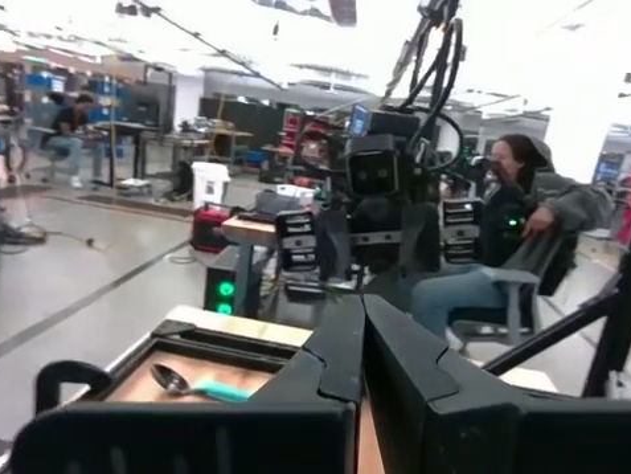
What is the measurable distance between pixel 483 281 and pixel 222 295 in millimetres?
1326

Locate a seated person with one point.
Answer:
[574,207]

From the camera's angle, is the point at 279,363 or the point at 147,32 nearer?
the point at 279,363

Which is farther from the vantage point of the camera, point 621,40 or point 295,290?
point 621,40

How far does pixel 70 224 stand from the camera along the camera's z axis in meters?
4.316

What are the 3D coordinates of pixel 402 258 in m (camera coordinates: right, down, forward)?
(0.065, 0.016, 0.319)

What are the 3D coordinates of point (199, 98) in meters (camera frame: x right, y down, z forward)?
(-1.382, -1.642, 5.120)

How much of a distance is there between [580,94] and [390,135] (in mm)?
5271

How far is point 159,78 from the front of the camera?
5.050m

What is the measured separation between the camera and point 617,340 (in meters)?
0.630

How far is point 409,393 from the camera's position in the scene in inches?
2.62

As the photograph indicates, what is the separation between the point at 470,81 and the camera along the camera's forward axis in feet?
15.400

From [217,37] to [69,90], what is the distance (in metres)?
1.786

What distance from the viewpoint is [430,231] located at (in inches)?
13.94

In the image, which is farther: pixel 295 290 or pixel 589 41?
pixel 589 41

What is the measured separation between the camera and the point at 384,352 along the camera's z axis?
7.9 centimetres

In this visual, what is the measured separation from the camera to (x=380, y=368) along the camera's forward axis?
0.275ft

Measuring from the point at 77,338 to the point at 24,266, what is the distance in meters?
1.244
